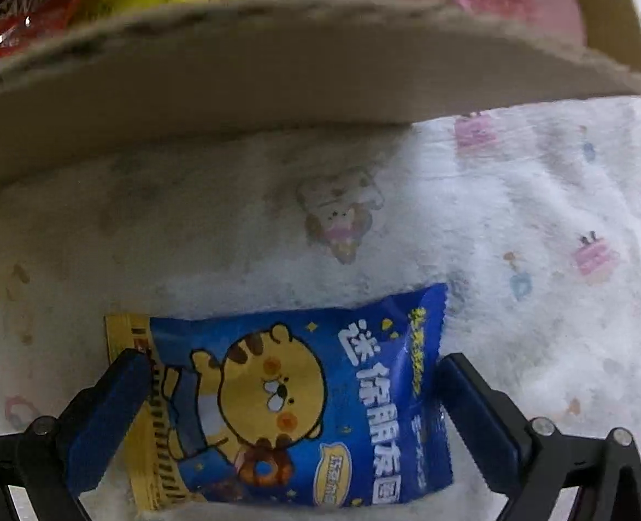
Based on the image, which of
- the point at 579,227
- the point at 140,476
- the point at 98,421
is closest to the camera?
the point at 98,421

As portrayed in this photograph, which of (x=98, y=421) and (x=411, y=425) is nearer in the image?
(x=98, y=421)

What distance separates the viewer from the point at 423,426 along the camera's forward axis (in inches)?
3.73

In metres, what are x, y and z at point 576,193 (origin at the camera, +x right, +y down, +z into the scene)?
(0.111, -0.028, 0.112)

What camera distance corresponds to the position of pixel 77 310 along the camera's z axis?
0.284ft

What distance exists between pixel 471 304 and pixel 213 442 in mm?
94

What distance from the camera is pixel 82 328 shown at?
0.087 m

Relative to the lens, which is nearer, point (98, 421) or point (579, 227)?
point (98, 421)

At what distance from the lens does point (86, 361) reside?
0.284 ft

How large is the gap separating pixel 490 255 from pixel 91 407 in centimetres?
13.0

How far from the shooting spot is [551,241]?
0.351ft

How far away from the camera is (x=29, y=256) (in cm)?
8.3

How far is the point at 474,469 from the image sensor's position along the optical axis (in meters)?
0.093

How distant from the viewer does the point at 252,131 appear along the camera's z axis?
95 mm

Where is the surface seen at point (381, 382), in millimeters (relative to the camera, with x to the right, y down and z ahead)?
(18, 36, 93)

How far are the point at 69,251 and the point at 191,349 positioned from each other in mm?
52

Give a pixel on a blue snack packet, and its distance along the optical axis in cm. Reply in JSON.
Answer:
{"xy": [290, 399], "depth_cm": 9.2}
